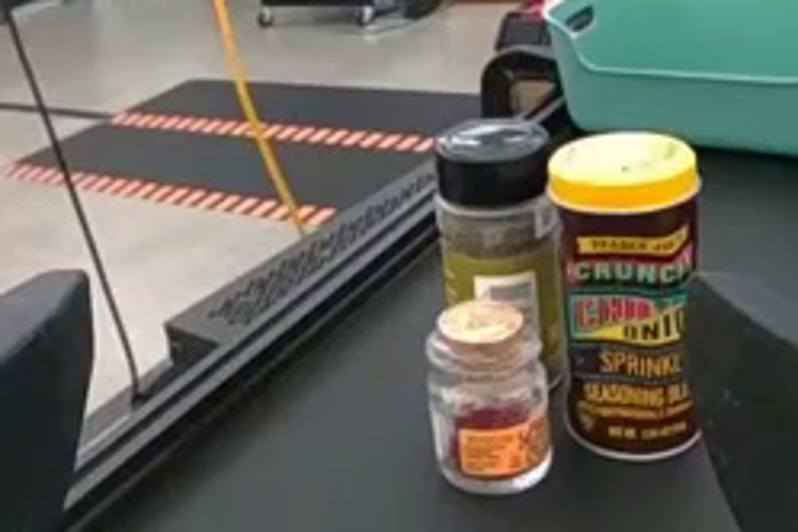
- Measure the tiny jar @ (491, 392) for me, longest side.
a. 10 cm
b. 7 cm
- b
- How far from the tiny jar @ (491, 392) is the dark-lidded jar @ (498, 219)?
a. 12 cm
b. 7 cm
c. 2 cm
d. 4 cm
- b
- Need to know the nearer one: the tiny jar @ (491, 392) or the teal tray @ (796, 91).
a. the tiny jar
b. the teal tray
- a
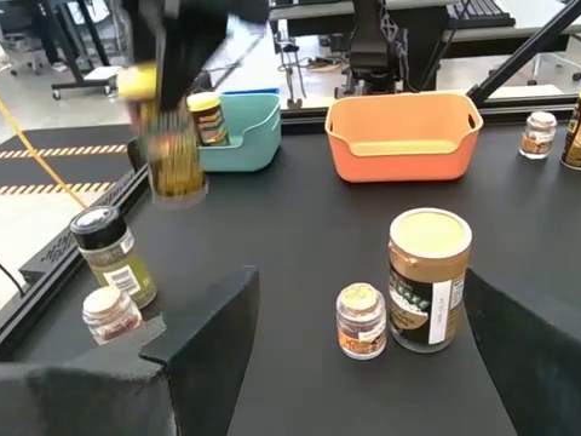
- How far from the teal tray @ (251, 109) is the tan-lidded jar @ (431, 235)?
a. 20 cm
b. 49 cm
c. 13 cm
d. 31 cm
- b
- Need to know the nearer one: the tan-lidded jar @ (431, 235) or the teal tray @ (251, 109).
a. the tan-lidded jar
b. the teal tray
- a
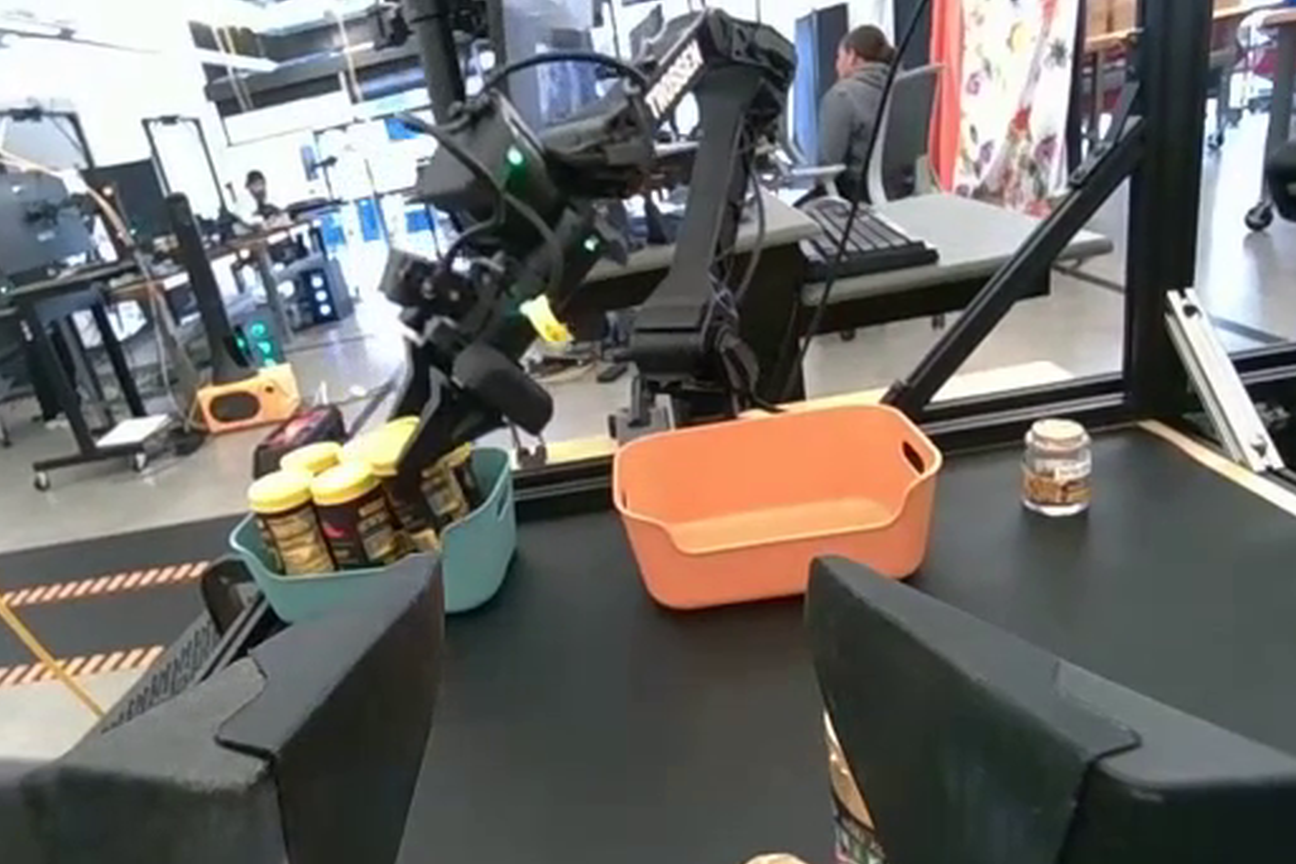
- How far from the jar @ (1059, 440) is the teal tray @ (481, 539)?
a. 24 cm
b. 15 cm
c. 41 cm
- c
